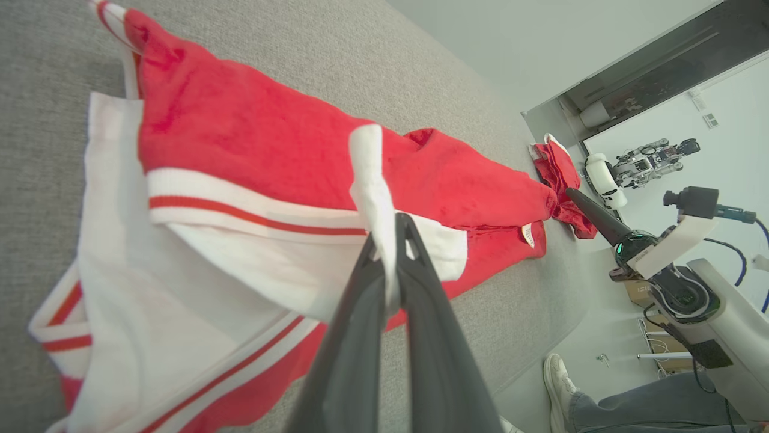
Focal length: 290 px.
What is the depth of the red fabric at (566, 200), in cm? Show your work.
Actual size ≈ 19.0 cm
Edge pixels: (547, 143), (580, 238)
Size in pixels = √((580 - 547)² + (238 - 143)²) = 101 px
Distance = focal length × actual size / size in pixels = 290 × 19.0 / 101 = 54.6 cm
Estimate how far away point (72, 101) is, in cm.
10.8
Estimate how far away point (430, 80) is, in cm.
34.0
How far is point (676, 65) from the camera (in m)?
3.15
